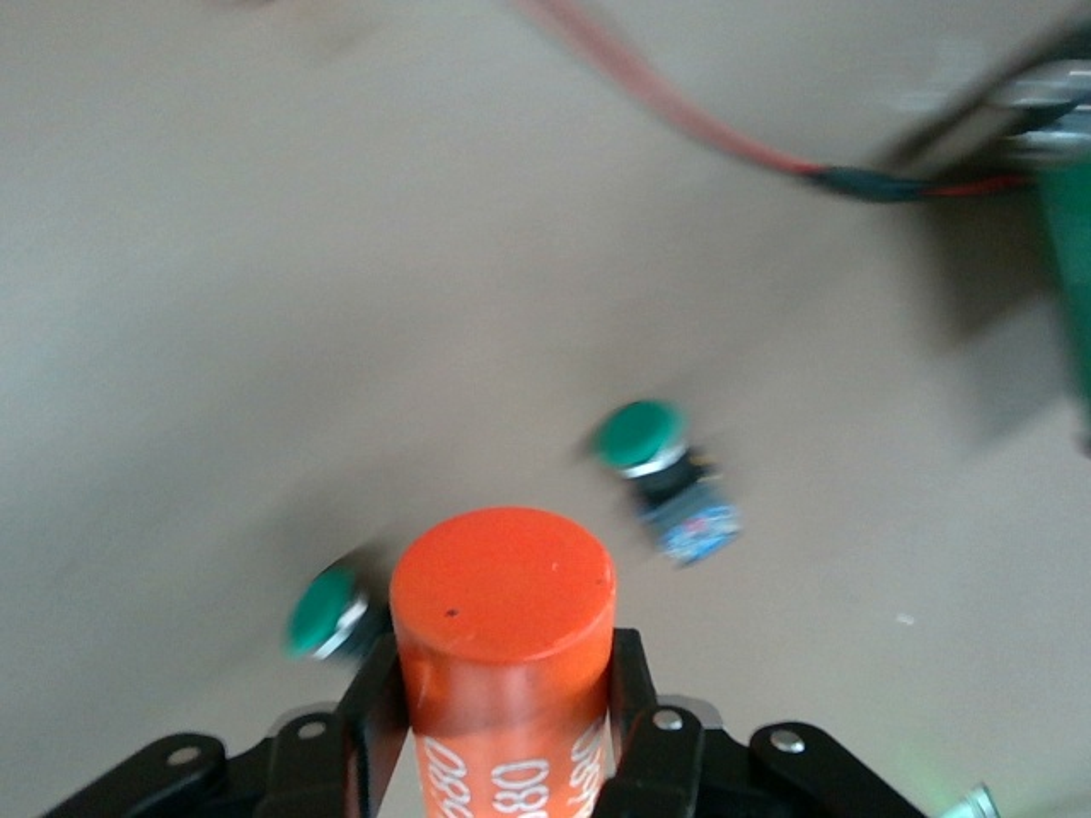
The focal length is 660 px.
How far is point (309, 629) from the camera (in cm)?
28.4
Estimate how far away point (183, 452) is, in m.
0.273
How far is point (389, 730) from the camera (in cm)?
13.9
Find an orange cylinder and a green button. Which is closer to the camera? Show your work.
Orange cylinder: pixel (502, 595), depth ≈ 12.3 cm
Green button: pixel (641, 426), depth ≈ 29.3 cm
Compare the depths: 12.3 < 29.3
Answer: orange cylinder
